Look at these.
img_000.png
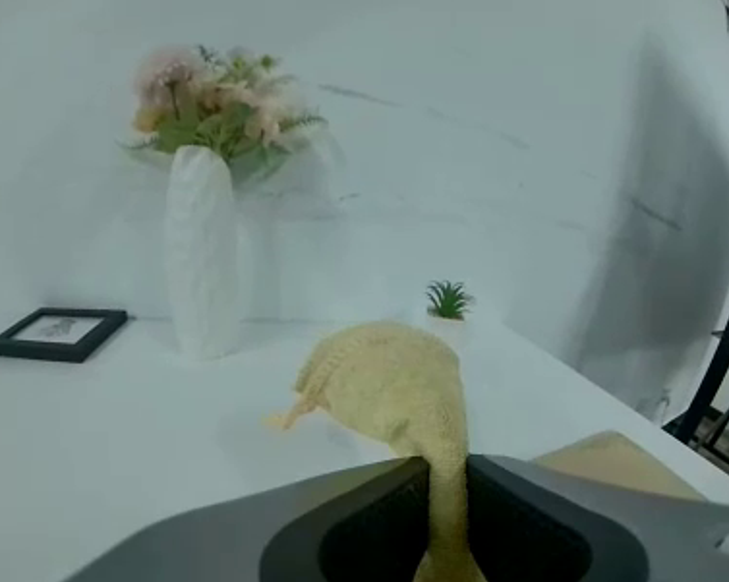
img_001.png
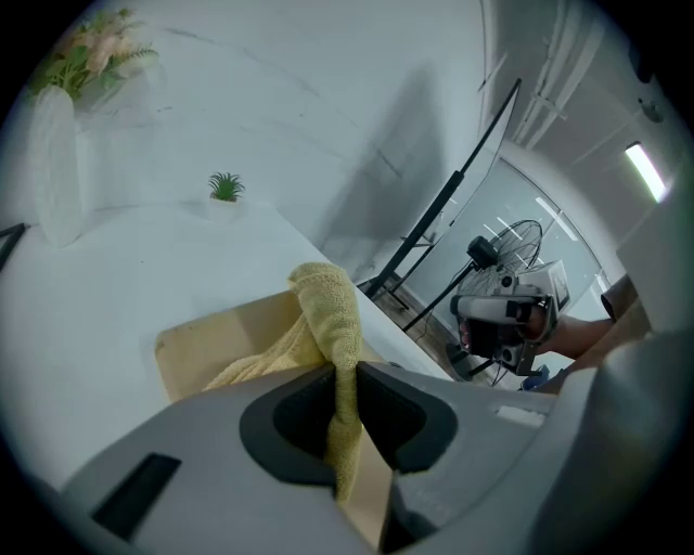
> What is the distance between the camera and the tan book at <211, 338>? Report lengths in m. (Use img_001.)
0.092
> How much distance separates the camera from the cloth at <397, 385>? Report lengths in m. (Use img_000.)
0.110
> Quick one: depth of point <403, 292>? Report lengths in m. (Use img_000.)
0.441
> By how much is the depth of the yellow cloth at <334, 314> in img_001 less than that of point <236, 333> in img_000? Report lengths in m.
0.226
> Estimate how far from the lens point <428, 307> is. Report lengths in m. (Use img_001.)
1.289
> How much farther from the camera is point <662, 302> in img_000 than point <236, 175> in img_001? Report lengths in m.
0.343
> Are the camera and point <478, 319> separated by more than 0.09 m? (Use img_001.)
Yes.
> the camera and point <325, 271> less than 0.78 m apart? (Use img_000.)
Yes.
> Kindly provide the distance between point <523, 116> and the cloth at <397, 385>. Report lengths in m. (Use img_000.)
0.488
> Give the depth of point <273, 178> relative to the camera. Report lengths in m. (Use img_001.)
0.361
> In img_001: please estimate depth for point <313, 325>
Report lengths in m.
0.111
